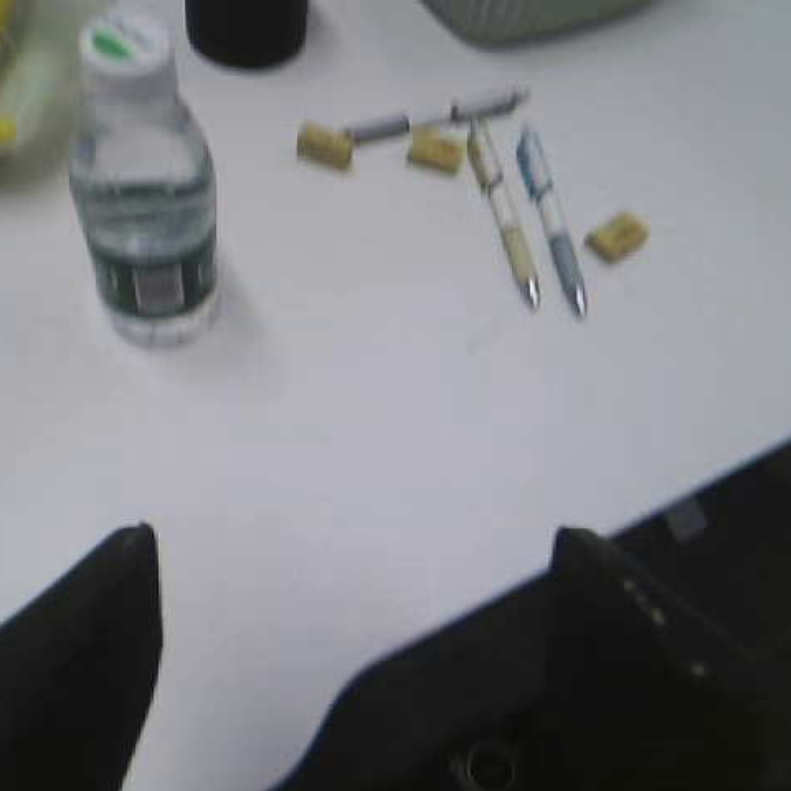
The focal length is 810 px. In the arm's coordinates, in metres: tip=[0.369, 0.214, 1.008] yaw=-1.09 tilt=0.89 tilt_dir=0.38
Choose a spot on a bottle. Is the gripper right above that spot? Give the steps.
Bottle: at (146, 200)
Where the gripper would land: (269, 748)
Gap right in the image ≈ -0.061 m
Gap up in the image ≈ 0.181 m
Image right, in the arm's axes = (cos(yaw), sin(yaw)) = (cos(-1.09), sin(-1.09)) = (0.462, -0.887)
Image up, in the arm's axes = (-sin(yaw), cos(yaw)) = (0.887, 0.462)
Move = gap right · image right + gap up · image up = -0.061 · (0.462, -0.887) + 0.181 · (0.887, 0.462) = (0.132, 0.138) m
New position = tip + move = (0.369, 0.214) + (0.132, 0.138) = (0.501, 0.352) m
Length of the move = √(0.132² + 0.138²) = 0.191 m
Lined up (within 0.02 m)? 0.191 ≥ 0.02, so no
